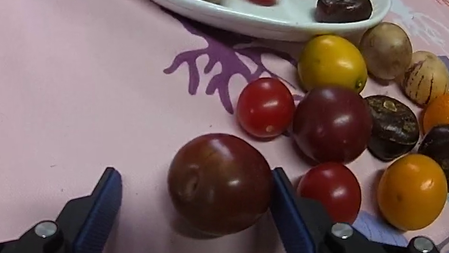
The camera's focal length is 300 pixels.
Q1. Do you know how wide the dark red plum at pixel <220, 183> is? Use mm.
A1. 39

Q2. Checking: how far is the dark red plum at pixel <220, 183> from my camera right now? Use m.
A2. 0.095

